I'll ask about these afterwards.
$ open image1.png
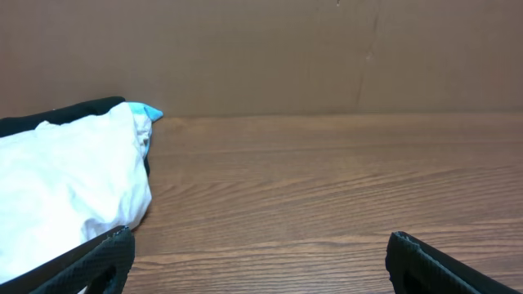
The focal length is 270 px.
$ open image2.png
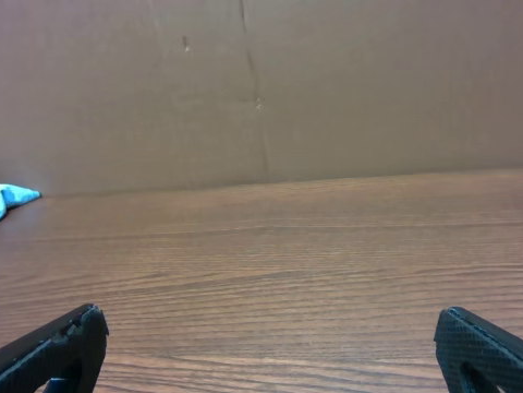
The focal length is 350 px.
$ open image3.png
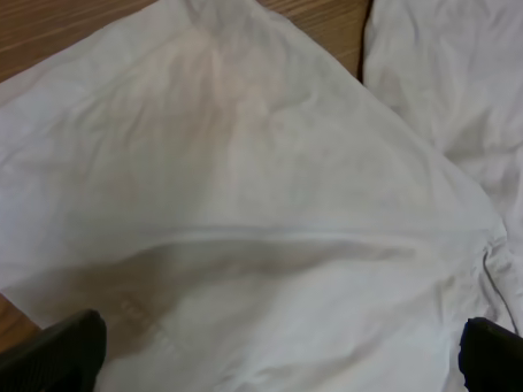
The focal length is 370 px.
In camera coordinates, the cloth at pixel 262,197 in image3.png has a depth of 28.8 cm.
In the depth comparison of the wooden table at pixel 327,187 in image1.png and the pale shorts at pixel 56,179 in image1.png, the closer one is the pale shorts.
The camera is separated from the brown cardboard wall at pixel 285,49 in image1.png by 57.3 cm.
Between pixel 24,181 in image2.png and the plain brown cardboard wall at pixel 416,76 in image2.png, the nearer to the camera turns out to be the plain brown cardboard wall at pixel 416,76 in image2.png.
